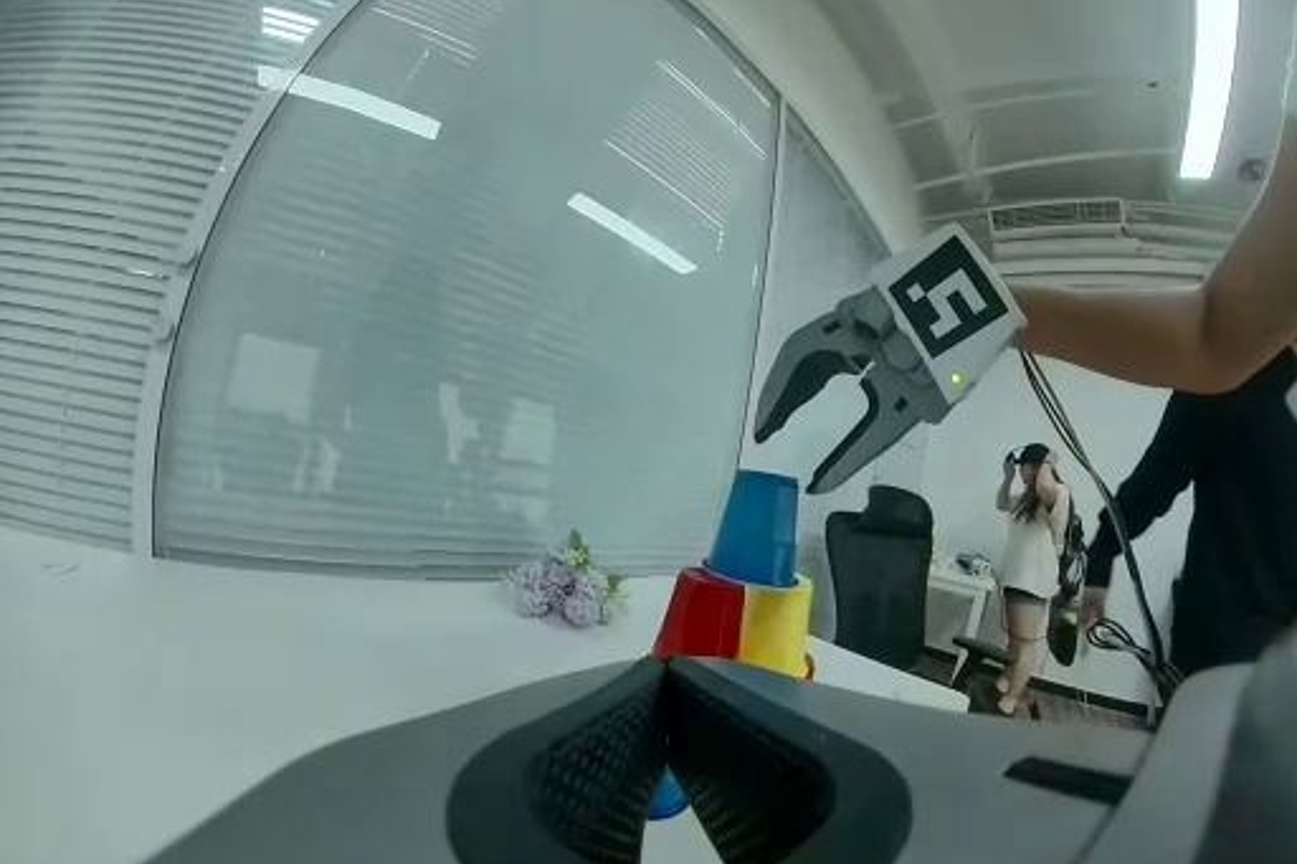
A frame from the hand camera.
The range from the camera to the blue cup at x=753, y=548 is 25.7cm.
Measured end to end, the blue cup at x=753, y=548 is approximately 7.5cm.
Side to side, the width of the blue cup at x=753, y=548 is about 5.0cm.
